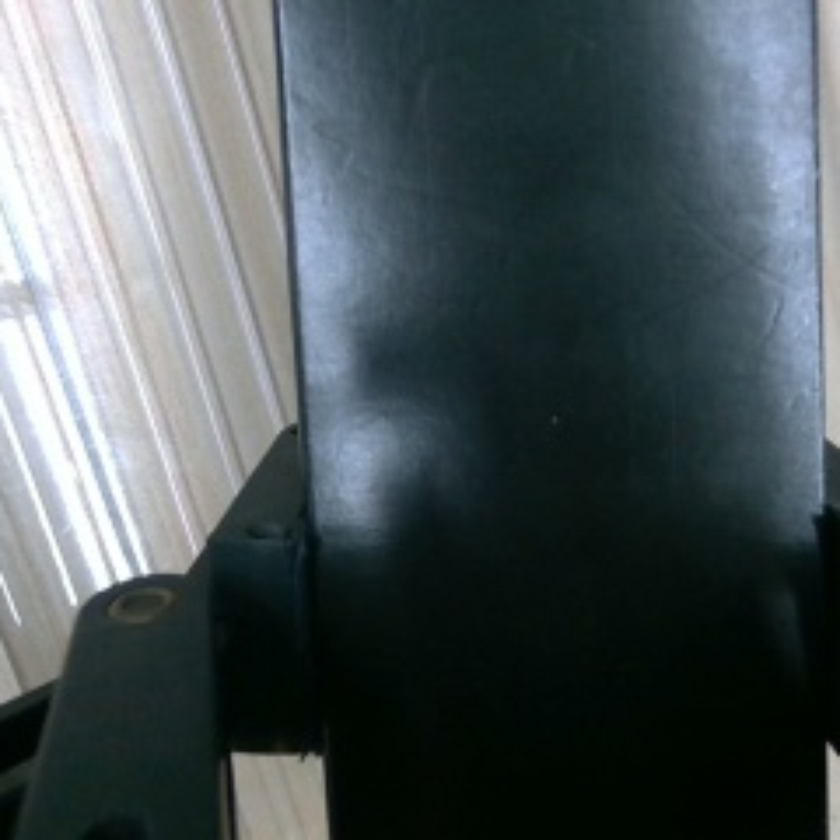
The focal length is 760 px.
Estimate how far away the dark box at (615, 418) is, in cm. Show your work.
Actual size ≈ 5.1 cm
Endpoints: (302, 426), (820, 413)
Size in pixels = √((820 - 302)² + (426 - 413)²) = 518 px
Distance from the camera = focal length × actual size / size in pixels = 760 × 5.1 / 518 = 7.5 cm
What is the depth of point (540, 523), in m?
0.07
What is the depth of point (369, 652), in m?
0.08
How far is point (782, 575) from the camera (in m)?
0.08
